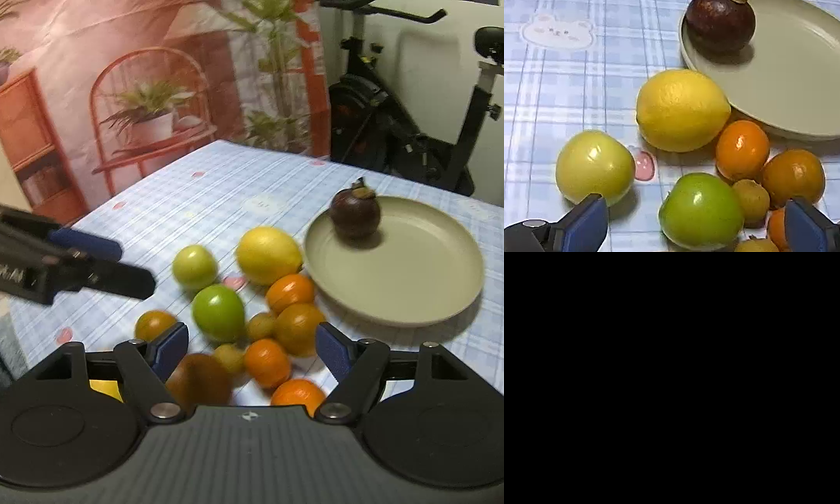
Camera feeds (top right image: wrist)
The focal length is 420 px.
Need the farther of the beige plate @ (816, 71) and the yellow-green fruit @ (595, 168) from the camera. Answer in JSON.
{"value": "beige plate"}
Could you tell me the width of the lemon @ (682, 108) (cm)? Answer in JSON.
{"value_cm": 6.2}
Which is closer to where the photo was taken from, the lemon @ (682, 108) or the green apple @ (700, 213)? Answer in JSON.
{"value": "green apple"}
